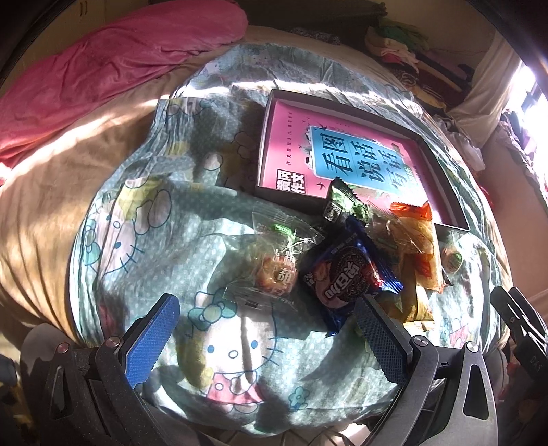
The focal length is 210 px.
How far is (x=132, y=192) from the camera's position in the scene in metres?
0.18

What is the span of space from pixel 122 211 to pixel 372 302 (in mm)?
216

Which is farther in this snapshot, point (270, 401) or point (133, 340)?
point (270, 401)

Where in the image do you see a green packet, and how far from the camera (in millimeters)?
(342, 206), 161 millimeters

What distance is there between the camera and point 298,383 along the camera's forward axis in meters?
0.14

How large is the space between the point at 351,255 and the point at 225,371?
0.13m

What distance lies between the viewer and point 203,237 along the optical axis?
0.17 meters

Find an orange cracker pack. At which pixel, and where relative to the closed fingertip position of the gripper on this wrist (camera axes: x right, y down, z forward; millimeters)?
(418, 240), offset (116, -31, 6)

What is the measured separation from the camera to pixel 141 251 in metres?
0.16

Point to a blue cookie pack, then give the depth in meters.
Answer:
(349, 274), 0.149 meters

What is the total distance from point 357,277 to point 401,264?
4.5cm

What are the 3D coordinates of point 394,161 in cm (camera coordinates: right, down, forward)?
(19.8, -11.7, 27.9)

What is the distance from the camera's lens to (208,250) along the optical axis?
15.7cm

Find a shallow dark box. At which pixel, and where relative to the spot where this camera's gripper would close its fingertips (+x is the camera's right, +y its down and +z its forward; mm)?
(284, 198), offset (12, -66, 48)

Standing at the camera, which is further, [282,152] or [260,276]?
[282,152]

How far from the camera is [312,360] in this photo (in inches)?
5.82

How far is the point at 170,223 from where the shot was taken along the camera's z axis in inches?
6.87

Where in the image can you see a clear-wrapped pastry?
[277, 271]

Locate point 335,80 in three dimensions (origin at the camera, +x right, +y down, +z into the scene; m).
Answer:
(0.177, -0.415, 0.437)

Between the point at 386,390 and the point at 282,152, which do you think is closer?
the point at 386,390

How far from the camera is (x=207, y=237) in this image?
6.47 inches

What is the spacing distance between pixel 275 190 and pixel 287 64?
490 millimetres

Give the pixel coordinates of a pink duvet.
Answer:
(113, 69)
